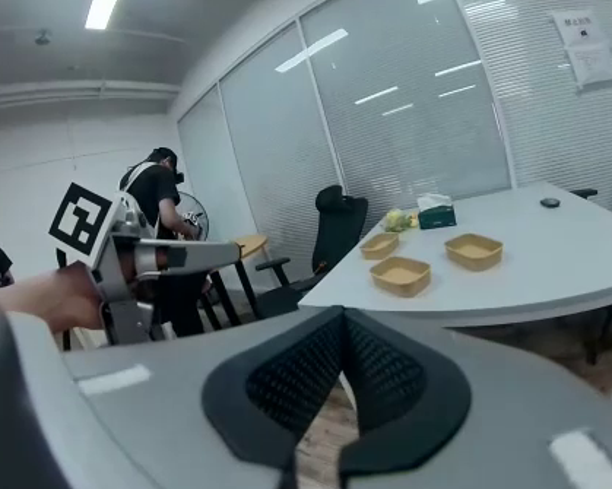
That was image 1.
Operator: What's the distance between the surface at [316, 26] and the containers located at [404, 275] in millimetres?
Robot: 1767
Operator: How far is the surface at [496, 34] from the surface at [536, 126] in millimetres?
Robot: 583
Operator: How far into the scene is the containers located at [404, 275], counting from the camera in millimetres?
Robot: 588
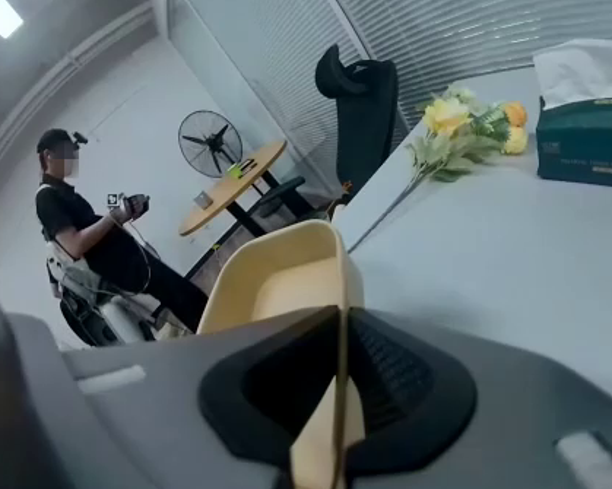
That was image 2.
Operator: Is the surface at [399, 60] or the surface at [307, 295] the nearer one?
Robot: surface at [307, 295]
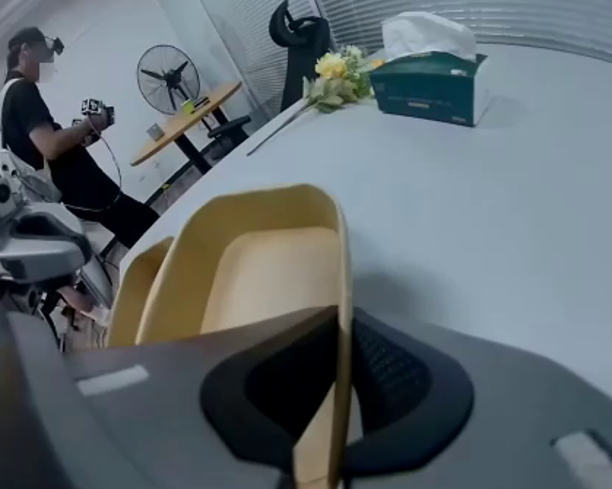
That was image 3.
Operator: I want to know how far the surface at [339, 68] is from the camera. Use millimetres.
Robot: 312
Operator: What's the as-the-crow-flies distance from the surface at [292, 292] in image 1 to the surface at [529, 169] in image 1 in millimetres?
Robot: 1585
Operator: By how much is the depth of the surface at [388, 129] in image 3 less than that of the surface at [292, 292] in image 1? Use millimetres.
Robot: 1131
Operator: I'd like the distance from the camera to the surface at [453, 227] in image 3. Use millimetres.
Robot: 163
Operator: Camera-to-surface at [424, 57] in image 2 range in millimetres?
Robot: 472
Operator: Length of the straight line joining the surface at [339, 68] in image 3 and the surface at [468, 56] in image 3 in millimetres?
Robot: 230
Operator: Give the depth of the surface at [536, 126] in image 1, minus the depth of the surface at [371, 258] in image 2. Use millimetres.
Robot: 401
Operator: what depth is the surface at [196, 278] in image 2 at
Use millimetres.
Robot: 2955
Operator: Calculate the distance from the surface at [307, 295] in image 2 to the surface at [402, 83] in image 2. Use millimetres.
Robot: 832
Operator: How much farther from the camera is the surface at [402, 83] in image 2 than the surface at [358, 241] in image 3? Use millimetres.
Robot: 411
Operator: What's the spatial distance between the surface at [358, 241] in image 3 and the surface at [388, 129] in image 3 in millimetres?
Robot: 190
